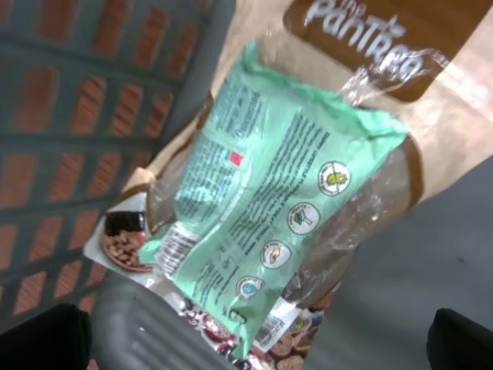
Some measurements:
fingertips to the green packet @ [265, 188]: 6 centimeters
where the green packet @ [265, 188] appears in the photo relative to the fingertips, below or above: above
